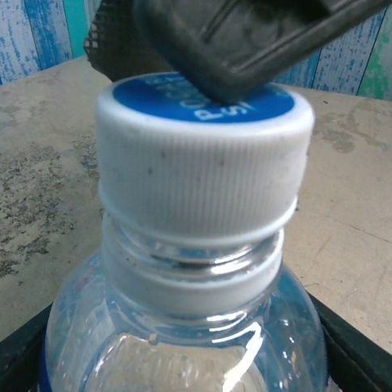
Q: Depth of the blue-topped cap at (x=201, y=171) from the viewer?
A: 2.0 in.
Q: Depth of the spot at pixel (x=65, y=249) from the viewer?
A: 9.3 in.
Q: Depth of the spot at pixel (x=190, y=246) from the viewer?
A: 2.4 in.
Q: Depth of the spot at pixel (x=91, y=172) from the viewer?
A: 12.7 in.
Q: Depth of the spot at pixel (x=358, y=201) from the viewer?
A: 12.0 in.
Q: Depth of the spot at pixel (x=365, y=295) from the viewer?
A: 8.6 in.
